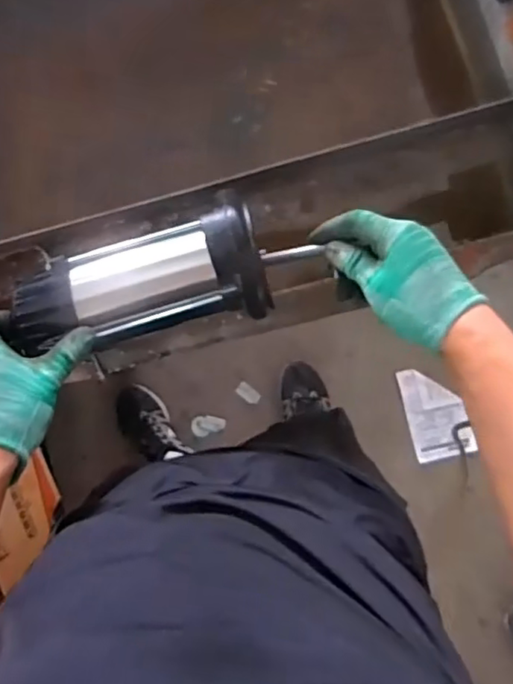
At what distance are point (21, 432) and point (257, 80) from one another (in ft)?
1.852

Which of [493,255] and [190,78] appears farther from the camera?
[190,78]

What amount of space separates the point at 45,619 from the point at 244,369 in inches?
42.10

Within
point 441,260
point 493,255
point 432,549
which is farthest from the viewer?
point 432,549

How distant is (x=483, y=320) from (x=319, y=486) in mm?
185

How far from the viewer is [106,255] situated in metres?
0.551

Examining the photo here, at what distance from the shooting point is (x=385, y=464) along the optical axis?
4.526 feet

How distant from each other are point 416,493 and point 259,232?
933 mm

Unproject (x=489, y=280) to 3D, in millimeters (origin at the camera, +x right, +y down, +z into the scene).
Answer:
(493, -140, 1279)

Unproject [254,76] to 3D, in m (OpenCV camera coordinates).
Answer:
(-0.003, -0.369, 0.777)

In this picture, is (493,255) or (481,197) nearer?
(493,255)

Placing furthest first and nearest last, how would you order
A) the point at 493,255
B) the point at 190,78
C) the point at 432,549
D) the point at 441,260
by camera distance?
the point at 432,549 → the point at 190,78 → the point at 493,255 → the point at 441,260

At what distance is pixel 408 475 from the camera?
4.485 ft

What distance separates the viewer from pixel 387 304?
18.39 inches

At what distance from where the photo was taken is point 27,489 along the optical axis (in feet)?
3.774

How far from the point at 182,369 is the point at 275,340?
23.0 centimetres

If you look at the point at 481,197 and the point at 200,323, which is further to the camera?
the point at 481,197

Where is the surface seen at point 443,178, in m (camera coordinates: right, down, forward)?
(0.257, -0.231, 0.809)

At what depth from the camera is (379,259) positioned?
0.489 metres

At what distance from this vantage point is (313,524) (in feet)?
1.399

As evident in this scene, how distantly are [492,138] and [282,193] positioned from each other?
221 millimetres

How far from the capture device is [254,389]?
1.383m

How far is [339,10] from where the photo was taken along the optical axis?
74.7 centimetres
